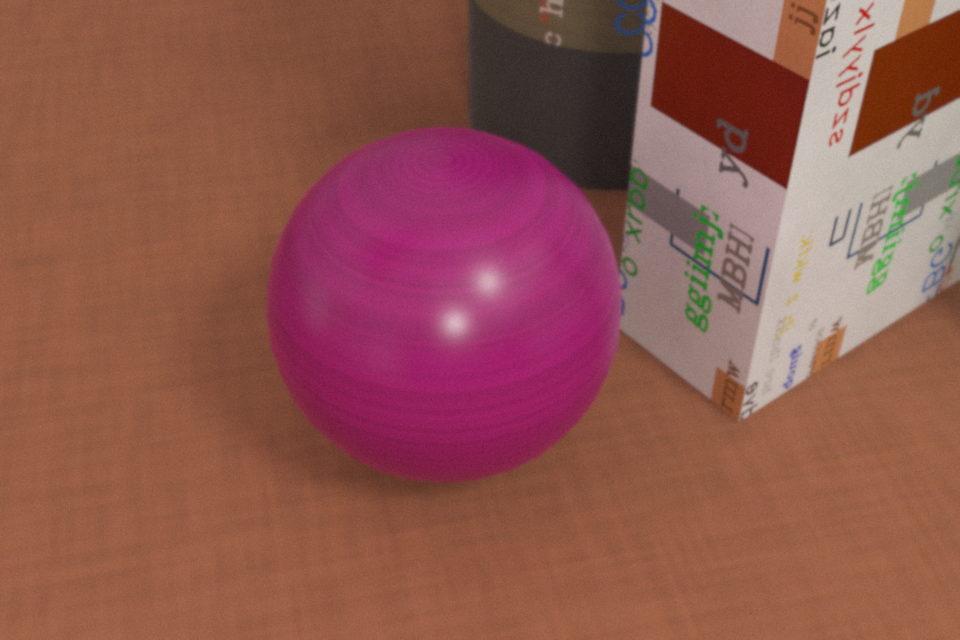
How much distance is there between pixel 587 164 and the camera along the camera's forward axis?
313 millimetres

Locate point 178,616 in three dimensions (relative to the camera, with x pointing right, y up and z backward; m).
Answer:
(-0.054, -0.053, -0.221)

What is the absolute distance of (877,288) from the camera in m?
0.263

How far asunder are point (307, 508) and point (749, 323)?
0.093 m

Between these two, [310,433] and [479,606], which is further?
[310,433]

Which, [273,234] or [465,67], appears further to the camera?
[465,67]

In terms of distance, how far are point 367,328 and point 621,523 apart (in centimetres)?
6.9

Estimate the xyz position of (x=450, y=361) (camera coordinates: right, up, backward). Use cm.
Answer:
(-0.5, -0.7, -20.1)

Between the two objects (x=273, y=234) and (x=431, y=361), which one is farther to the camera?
(x=273, y=234)

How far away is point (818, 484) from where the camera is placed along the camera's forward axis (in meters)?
0.244

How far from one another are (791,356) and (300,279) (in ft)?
0.348

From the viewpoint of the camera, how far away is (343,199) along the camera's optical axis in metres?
0.210

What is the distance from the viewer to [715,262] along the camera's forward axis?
0.240 metres

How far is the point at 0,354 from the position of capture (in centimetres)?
27.1

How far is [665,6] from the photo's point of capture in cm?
22.2

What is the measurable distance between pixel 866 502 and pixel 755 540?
25mm

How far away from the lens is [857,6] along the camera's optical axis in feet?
0.651
